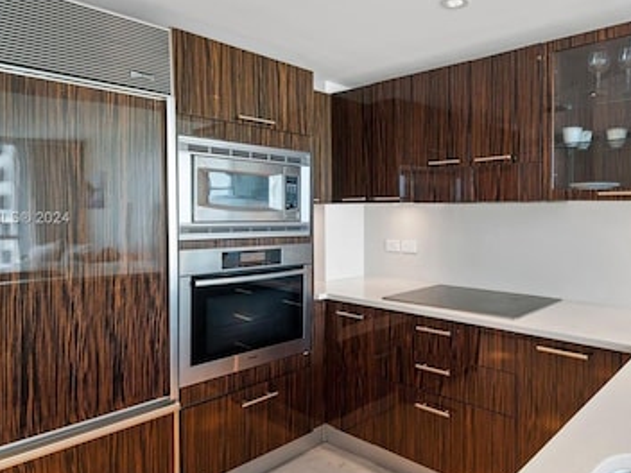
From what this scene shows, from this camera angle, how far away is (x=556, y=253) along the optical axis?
2298 millimetres

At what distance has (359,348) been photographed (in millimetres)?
2612

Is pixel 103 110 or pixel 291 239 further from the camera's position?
pixel 291 239

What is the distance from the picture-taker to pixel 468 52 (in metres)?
2.26

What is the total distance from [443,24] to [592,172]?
97 cm

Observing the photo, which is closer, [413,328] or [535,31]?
[535,31]

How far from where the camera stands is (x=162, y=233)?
7.12ft

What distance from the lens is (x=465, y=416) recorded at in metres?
2.10

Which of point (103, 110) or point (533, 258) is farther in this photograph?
point (533, 258)

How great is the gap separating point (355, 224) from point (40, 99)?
2.00 metres

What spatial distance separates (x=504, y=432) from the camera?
1945 millimetres

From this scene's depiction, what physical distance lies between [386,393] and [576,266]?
124 centimetres

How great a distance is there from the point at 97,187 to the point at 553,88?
6.59 feet

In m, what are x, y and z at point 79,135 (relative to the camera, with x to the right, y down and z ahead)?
(-0.85, -0.39, 1.95)

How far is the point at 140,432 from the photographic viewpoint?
213cm

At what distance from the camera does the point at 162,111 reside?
215 cm

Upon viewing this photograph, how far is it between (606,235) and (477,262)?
2.60 ft

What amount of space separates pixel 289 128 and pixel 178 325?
1152 millimetres

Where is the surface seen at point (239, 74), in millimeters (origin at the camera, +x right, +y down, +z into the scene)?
(-344, -812, 2381)

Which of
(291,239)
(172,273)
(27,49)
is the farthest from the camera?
(291,239)

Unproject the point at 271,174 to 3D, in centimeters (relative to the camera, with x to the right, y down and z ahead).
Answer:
(-20, -33, 253)

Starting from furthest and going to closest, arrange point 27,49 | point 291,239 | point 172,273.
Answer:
point 291,239
point 172,273
point 27,49

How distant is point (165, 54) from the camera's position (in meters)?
2.14
